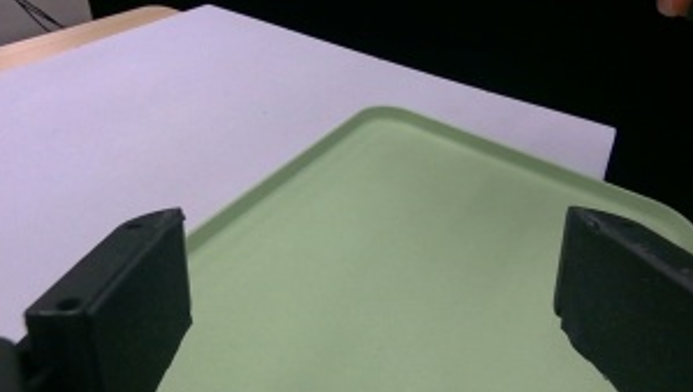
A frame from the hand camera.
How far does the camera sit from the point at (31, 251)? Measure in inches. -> It's about 11.3 in away.
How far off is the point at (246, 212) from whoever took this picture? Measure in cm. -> 33.2 cm from the camera.
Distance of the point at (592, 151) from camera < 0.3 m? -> no
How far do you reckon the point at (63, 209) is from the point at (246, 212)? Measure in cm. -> Around 11.7 cm.
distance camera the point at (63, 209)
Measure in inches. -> Maybe 12.6 in.
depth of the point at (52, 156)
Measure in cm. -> Somewhere near 36.2 cm.
